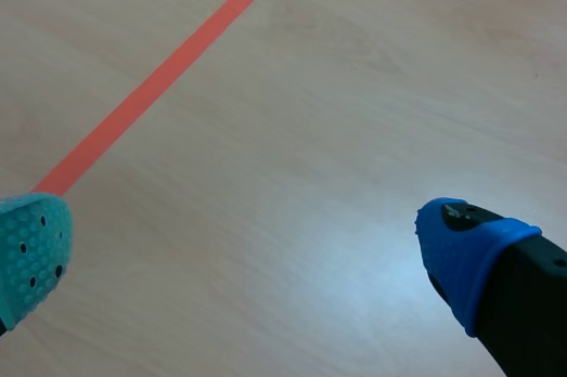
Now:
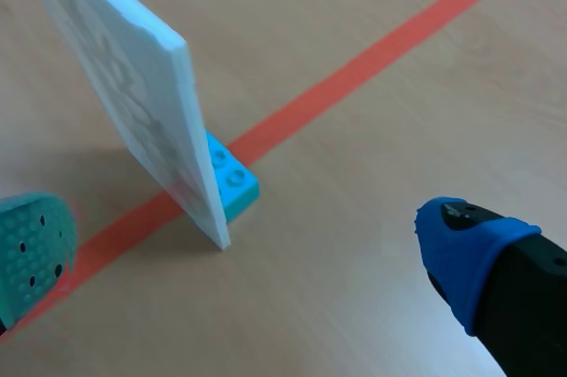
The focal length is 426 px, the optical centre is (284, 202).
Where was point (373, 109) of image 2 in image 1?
[217, 67]
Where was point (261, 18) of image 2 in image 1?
[111, 13]
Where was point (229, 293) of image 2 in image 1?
[143, 216]
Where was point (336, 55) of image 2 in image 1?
[179, 32]
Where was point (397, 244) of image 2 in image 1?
[256, 154]
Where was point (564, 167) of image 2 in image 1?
[354, 81]
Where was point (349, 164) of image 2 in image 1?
[209, 108]
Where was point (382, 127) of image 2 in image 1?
[226, 78]
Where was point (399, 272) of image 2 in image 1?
[262, 172]
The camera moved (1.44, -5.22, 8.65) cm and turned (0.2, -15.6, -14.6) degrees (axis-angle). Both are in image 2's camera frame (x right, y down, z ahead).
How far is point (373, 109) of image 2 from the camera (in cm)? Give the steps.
Same point in image 1: (217, 67)
Lens distortion: small
Corrected for the turn = (217, 67) rotated by (-0.2, 15.6, 14.6) degrees = (369, 70)
Disparity in y = 70 − 109 = -39 px
Pixels from centre = 70 − 202 = -132 px
Depth = (focal length × move down − pixels from centre × move ahead) ÷ disparity = (426 × (-5.22) − (-132) × 8.65) ÷ (-39) = (-2223.72 − (-1141.8)) ÷ (-39) = -1081.92 ÷ (-39) = 27.7 cm
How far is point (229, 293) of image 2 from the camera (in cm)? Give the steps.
Same point in image 1: (143, 216)
Lens distortion: small
Corrected for the turn = (143, 216) rotated by (-0.2, 15.6, 14.6) degrees = (263, 197)
Disparity in y = 197 − 293 = -96 px
Pixels from centre = 197 − 202 = -5 px
Depth = (focal length × move down − pixels from centre × move ahead) ÷ disparity = (426 × (-5.22) − (-5) × 8.65) ÷ (-96) = (-2223.72 − (-43.25)) ÷ (-96) = -2180.47 ÷ (-96) = 22.7 cm
